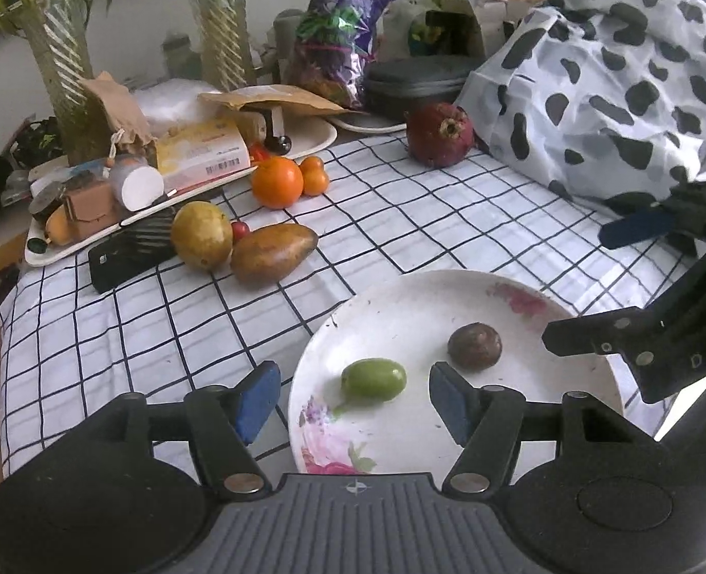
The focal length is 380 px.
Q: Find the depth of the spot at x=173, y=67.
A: Approximately 70.4 cm.
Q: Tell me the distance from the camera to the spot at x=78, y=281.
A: About 31.6 cm.
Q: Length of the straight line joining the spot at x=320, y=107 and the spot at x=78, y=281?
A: About 34.1 cm, straight-line.
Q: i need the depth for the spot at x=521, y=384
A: Close to 23.1 cm.
